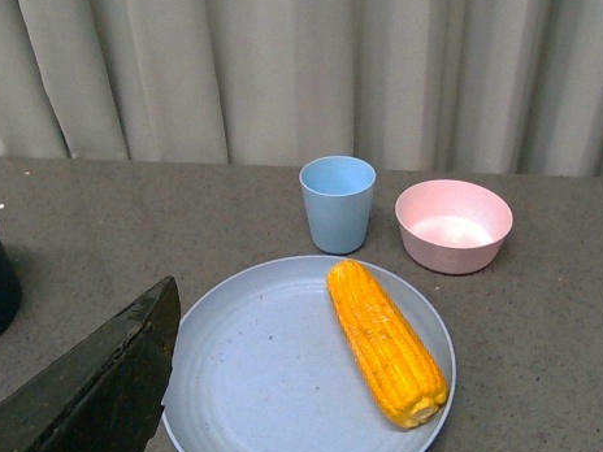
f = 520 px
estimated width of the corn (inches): 1.9
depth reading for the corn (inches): 14.1
